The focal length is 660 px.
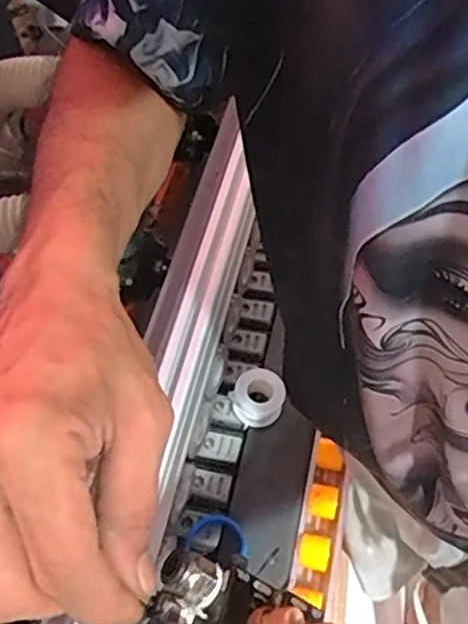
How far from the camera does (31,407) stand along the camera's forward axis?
0.727ft

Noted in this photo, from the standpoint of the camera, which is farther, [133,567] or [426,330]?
[426,330]

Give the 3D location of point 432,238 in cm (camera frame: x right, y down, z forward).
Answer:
(8.4, -3.1, 27.6)

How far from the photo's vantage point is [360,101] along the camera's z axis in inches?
9.69

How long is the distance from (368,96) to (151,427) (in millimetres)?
148

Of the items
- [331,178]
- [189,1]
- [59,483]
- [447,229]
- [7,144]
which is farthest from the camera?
[7,144]

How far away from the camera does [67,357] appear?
241 mm

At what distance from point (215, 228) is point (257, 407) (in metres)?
0.17

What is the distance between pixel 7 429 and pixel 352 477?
471 mm

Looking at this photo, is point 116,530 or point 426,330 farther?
point 426,330

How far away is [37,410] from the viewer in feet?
0.73

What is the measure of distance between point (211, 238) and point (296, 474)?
0.767ft

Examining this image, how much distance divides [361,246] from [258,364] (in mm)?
407

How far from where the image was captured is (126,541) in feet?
0.81

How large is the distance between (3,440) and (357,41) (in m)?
0.18

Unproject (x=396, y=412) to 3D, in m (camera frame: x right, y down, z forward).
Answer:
(0.094, 0.058, 0.386)

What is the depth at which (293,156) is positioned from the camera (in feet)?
2.24

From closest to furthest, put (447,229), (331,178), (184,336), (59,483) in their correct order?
(59,483) < (447,229) < (184,336) < (331,178)

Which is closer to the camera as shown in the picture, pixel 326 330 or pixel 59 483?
pixel 59 483

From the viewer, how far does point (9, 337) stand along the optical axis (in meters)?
0.25

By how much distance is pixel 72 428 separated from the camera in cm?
22.6

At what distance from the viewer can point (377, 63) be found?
23.2cm

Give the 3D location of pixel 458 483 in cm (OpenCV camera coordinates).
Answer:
(13.1, 10.0, 38.8)
